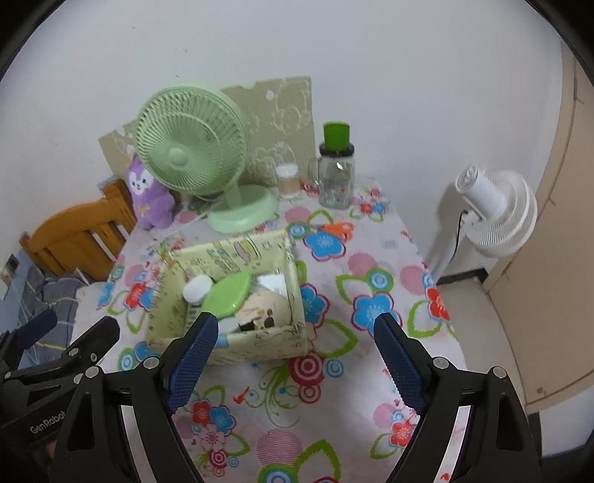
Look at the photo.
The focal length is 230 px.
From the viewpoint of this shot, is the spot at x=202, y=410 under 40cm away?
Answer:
Yes.
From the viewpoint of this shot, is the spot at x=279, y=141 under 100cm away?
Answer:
Yes.
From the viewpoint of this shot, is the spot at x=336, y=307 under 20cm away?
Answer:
No.
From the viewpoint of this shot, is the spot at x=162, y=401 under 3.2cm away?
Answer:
No.
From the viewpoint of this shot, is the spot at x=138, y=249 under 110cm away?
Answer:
Yes.
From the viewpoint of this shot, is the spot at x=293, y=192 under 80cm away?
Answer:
Yes.
